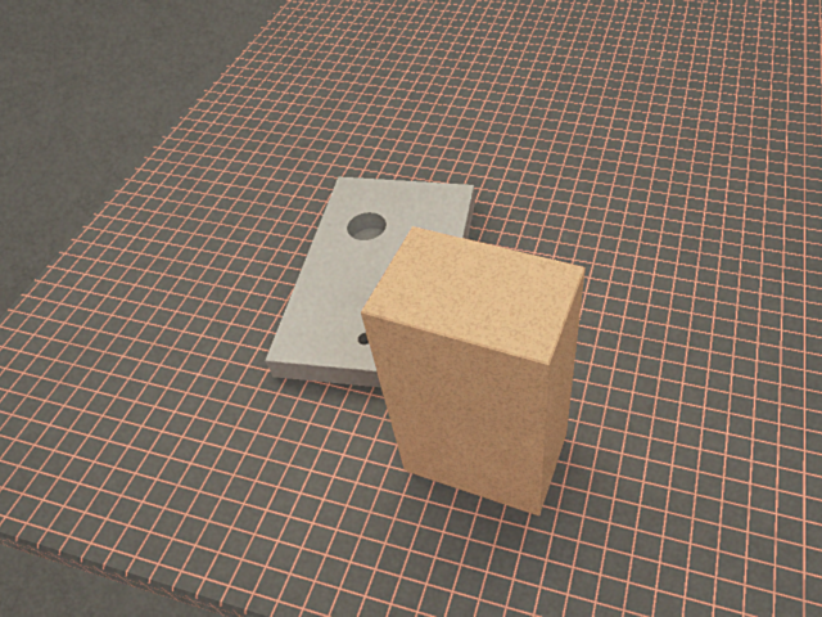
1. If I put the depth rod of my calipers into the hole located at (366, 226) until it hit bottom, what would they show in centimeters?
1.8 cm
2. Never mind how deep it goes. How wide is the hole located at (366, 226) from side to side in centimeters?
3.1 cm
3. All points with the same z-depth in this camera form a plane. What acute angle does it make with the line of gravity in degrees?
50°
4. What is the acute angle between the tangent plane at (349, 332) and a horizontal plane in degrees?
0°
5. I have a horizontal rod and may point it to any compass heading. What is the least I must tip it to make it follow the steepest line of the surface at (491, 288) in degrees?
0°
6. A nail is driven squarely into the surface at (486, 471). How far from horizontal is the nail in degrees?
0°
